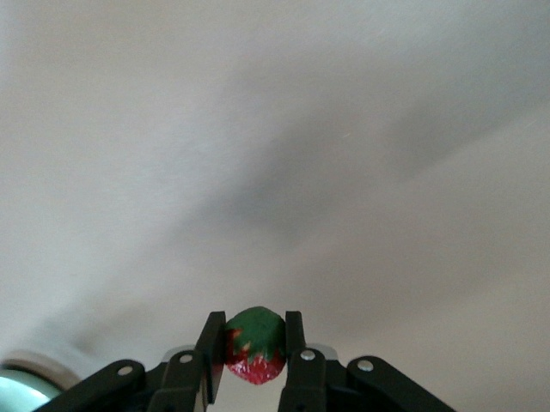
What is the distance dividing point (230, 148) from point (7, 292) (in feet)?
1.348

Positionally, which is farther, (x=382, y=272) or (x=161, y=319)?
(x=161, y=319)

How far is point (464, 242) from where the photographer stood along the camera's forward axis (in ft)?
0.912

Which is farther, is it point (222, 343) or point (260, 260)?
point (260, 260)

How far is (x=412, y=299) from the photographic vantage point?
1.042 feet

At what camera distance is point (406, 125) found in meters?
0.244

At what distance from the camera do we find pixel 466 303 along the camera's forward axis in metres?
0.306

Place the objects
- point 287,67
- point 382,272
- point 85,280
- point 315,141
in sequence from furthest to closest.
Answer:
point 85,280, point 382,272, point 315,141, point 287,67

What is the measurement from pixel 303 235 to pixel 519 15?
0.716ft

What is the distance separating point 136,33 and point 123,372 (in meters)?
0.249

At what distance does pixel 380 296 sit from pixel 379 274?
27mm

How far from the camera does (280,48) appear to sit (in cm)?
23.9

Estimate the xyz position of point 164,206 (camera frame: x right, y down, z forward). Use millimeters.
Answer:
(-111, -1, 329)

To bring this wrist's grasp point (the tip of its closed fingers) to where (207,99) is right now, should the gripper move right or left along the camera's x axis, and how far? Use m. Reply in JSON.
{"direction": "left", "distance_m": 0.046}

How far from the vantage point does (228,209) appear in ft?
1.035

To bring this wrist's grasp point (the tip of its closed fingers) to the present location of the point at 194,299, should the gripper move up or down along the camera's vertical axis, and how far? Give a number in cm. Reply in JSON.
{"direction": "down", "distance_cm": 4.6}

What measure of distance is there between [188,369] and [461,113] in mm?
234

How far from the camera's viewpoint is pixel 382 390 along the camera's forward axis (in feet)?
0.315

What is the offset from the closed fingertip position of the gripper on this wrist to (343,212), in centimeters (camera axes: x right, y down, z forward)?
(6.8, -5.5, 12.6)

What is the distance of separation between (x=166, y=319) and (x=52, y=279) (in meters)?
0.157

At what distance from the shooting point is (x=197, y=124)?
11.06 inches

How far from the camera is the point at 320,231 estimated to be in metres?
0.305

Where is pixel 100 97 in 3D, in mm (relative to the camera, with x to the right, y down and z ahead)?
(-155, -96, 288)

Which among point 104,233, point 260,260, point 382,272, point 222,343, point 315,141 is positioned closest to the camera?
point 222,343

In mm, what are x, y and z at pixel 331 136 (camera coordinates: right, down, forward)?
(42, -56, 261)

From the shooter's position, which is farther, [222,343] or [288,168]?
[288,168]

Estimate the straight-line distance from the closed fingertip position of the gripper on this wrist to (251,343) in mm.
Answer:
23
